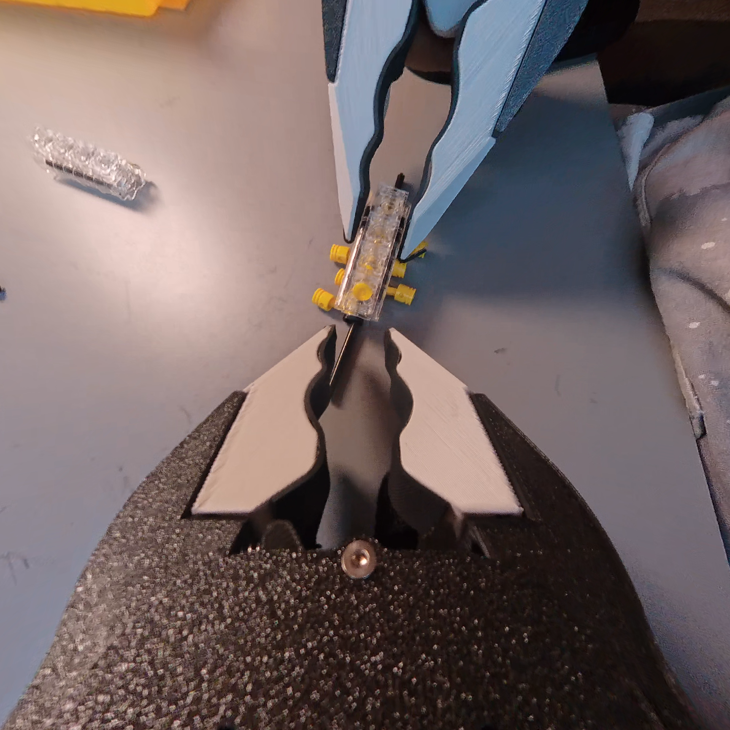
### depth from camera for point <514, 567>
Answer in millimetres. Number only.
55

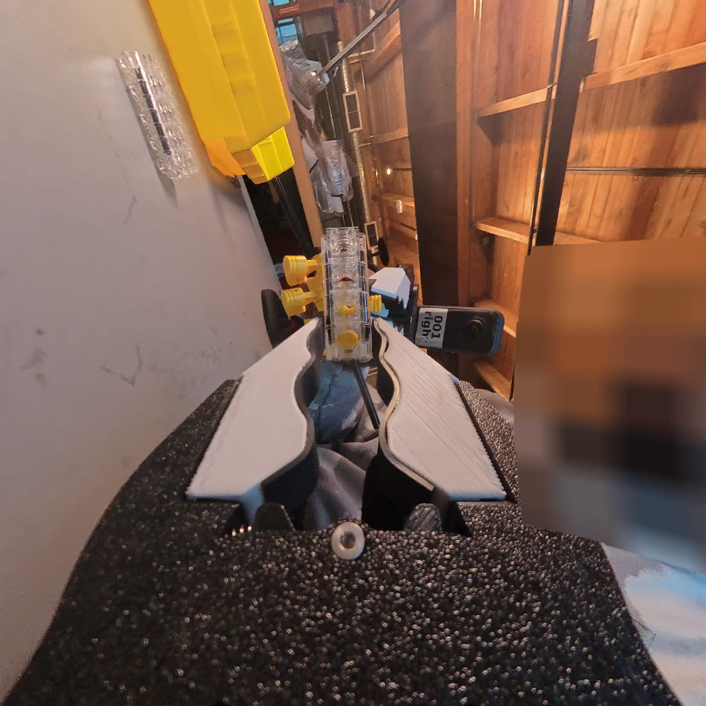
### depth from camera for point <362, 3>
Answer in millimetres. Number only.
4863

